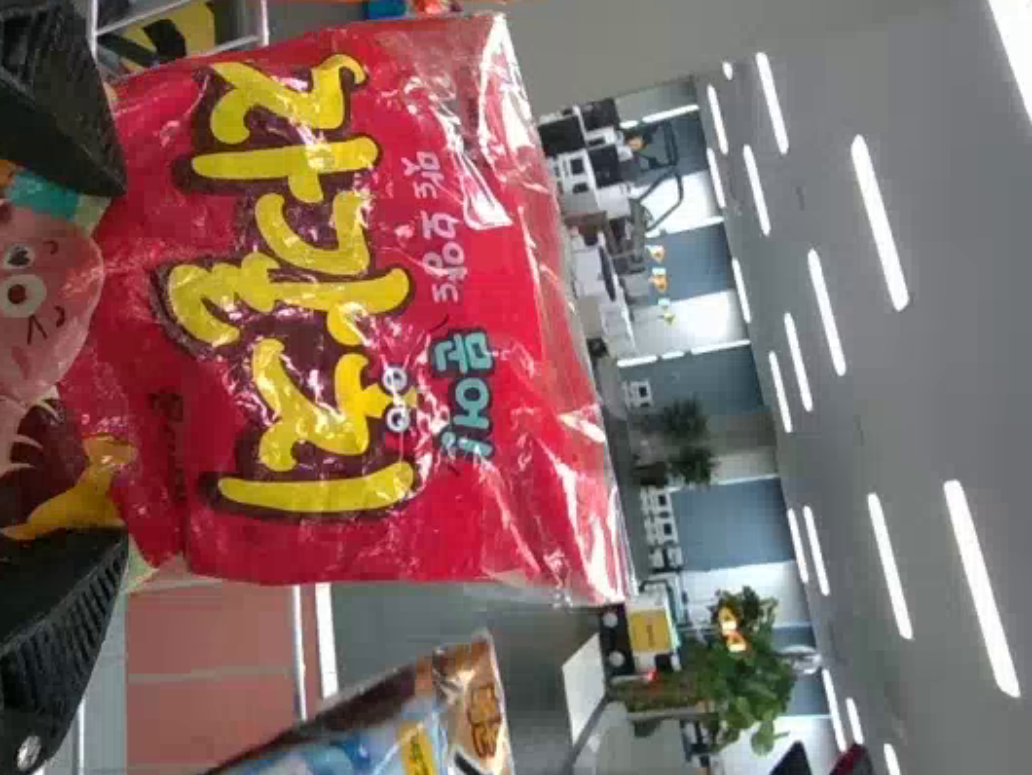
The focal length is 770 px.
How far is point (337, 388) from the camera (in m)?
0.155
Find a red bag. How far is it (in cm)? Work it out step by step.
Position in the image: (333, 304)
Opposite edges: (263, 50), (365, 582)
Apparent span = sqrt((365 - 263)^2 + (582 - 50)^2) = 542 px
True span ≈ 12.2 cm
Depth = focal length * true span / apparent span = 770 * 12.2 / 542 = 17.3 cm
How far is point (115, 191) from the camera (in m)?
0.159
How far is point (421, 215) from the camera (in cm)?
16.6
